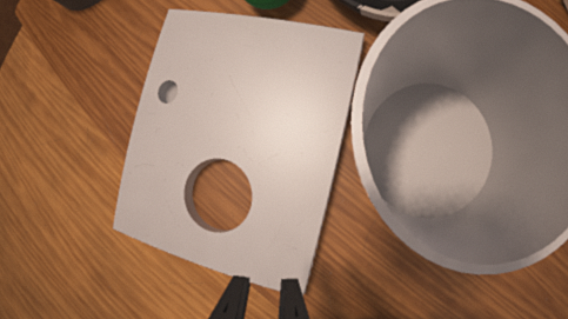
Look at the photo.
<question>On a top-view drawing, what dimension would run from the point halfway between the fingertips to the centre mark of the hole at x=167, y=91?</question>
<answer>13 cm</answer>
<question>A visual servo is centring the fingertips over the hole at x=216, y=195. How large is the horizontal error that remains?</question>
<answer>6 cm</answer>
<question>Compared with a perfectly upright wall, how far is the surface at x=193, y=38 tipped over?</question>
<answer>90°</answer>
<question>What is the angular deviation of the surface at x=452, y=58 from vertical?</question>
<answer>2°</answer>
